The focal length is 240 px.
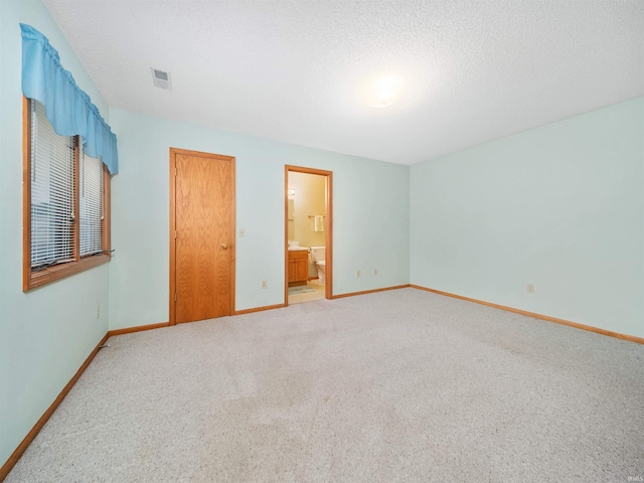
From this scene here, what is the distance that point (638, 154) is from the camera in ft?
7.77

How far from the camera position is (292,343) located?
238 cm

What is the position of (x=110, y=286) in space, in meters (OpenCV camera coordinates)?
(-2.23, 0.47, 2.54)

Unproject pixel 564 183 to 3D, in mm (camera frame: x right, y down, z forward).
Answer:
(2872, -687, 2855)

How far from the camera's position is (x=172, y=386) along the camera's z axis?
67.4 inches

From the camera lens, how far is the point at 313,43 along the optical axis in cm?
166

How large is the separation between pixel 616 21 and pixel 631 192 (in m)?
1.81

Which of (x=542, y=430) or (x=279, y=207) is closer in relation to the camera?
(x=542, y=430)

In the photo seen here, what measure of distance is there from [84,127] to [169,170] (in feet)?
3.46

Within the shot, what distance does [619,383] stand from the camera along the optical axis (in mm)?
1724

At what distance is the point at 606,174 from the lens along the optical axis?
8.41ft

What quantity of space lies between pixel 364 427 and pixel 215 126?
334 centimetres

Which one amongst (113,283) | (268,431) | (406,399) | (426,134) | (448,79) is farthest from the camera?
(426,134)

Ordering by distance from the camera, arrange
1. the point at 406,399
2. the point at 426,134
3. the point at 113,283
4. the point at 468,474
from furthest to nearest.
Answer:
the point at 426,134, the point at 113,283, the point at 406,399, the point at 468,474

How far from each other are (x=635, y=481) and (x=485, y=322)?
77.8 inches

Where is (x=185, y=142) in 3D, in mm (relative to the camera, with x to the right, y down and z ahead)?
(-1618, -1176, 2855)

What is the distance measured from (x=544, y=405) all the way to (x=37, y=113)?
356cm

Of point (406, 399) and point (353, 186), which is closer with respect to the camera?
point (406, 399)

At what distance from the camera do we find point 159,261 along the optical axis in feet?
9.03

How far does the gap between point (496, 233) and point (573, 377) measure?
6.98ft

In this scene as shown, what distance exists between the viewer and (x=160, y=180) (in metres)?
2.73

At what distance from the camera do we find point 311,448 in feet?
3.98

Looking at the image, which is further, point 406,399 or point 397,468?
point 406,399
